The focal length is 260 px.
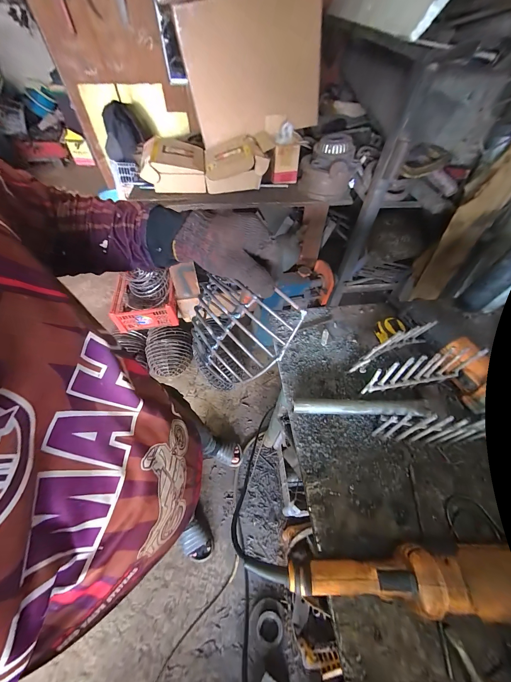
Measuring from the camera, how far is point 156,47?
1361 millimetres

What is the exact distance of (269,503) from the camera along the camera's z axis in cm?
108.8

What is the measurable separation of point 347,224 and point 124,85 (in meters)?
1.575

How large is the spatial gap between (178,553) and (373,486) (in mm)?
1013

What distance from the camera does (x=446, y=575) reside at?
26.1 cm

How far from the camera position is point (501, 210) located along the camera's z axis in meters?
0.781

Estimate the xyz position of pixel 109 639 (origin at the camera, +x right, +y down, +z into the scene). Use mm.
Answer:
(-488, 995, 853)

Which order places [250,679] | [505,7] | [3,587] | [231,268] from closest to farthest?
[3,587] → [231,268] → [505,7] → [250,679]

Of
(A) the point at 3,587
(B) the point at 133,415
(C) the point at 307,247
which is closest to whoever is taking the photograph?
(A) the point at 3,587

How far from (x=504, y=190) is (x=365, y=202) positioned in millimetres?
419

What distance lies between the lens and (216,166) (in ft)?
3.371

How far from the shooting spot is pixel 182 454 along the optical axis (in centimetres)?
29.5

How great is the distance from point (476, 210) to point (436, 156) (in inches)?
15.57

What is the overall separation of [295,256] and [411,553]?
116.9 centimetres

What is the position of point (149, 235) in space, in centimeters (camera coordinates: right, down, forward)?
(-12.5, -12.5, 30.2)

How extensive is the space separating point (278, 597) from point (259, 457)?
0.469 metres

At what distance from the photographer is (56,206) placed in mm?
291

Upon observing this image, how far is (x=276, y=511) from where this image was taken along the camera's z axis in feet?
3.512

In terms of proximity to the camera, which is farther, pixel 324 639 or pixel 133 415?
pixel 324 639

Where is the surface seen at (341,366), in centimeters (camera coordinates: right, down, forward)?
(15.7, 4.7, 46.5)

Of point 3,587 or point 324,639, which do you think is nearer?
point 3,587

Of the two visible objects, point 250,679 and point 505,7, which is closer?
point 505,7

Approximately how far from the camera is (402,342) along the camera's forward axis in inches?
17.84
